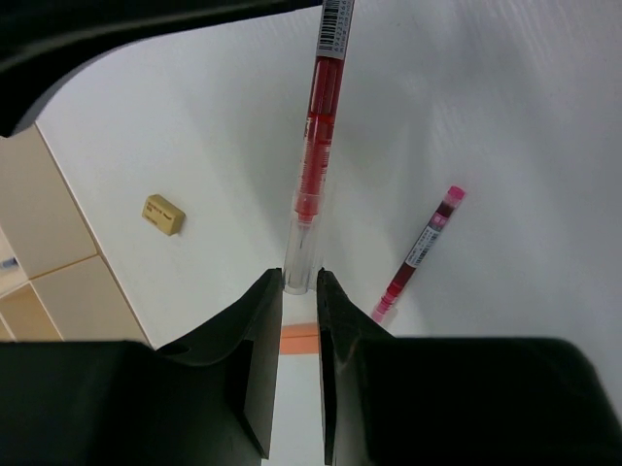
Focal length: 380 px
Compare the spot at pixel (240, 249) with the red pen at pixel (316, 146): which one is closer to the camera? the red pen at pixel (316, 146)
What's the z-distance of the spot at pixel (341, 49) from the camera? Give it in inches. 4.7 inches
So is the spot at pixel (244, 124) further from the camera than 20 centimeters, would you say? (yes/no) yes
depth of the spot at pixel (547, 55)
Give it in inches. 7.8 inches
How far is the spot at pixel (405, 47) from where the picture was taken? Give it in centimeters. 22.5 centimeters
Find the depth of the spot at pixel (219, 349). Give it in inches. 3.0 inches
